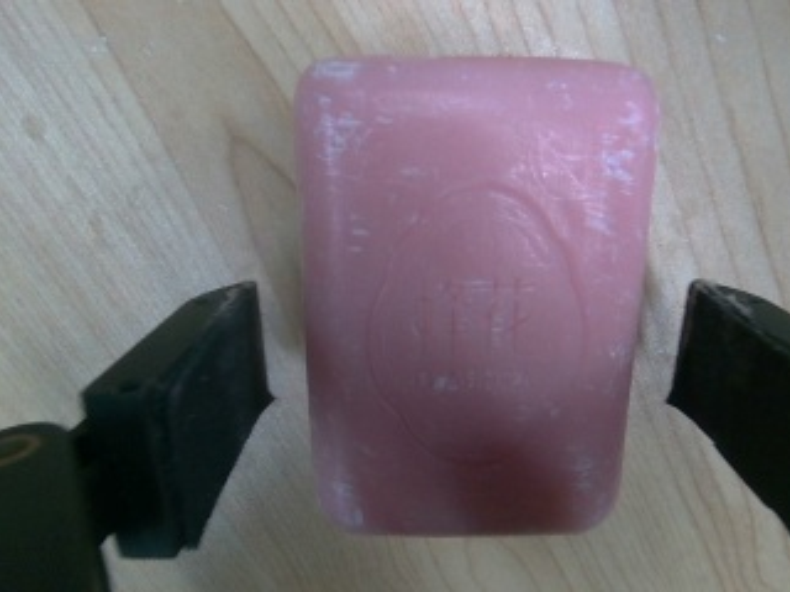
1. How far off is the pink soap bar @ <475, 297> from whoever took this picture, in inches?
The depth is 3.0 in.
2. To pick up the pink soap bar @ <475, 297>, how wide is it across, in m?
0.045 m, roughly.
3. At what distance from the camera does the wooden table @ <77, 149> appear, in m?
It's 0.098 m away.
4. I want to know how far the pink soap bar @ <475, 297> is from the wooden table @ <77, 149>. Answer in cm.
roughly 7.9 cm
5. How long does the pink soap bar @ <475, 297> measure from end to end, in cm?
That's around 6.6 cm.
